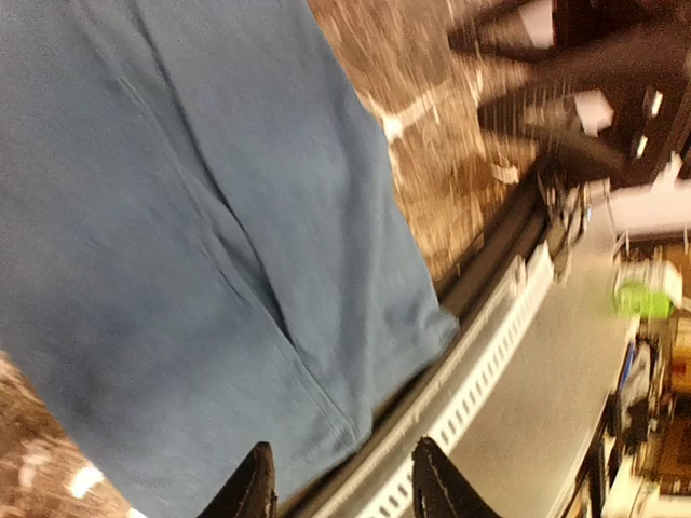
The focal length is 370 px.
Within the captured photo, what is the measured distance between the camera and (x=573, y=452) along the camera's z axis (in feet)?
1.445

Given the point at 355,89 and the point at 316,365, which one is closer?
the point at 316,365

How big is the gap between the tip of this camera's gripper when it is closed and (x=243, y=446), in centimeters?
11.2

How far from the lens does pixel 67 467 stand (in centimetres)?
12.6

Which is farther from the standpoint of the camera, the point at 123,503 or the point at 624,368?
the point at 624,368

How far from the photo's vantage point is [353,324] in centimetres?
21.4

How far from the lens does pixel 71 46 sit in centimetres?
13.3

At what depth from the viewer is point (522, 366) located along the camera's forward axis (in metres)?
0.335

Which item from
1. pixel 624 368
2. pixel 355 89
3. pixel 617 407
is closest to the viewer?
pixel 355 89

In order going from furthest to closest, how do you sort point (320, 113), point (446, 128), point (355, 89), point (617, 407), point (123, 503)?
1. point (617, 407)
2. point (446, 128)
3. point (355, 89)
4. point (320, 113)
5. point (123, 503)

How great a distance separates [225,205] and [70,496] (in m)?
0.174

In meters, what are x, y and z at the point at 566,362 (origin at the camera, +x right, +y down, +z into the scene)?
(0.301, 0.133, 0.408)

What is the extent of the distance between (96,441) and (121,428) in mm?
15

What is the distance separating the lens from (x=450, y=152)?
0.966 ft

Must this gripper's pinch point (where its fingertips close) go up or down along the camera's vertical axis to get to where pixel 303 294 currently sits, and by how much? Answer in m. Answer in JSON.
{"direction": "up", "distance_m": 0.035}

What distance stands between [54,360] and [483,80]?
428mm

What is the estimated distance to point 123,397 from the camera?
0.486 feet

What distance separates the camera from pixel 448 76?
0.306 meters

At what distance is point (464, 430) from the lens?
278 mm

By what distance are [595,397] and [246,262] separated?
24.50 inches

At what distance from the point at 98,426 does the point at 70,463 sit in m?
0.027

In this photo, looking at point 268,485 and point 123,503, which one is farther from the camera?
point 123,503

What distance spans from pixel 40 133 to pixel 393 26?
27.5 cm

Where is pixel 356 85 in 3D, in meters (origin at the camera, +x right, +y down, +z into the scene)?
(0.015, -0.124, 0.243)

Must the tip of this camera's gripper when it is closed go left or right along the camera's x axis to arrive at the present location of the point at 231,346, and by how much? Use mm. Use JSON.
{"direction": "left", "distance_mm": 56}

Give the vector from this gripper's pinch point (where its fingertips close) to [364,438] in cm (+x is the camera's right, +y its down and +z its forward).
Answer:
(1.4, 5.2, 11.1)

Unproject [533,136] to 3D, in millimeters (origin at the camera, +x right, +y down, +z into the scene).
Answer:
(75, -47, 121)
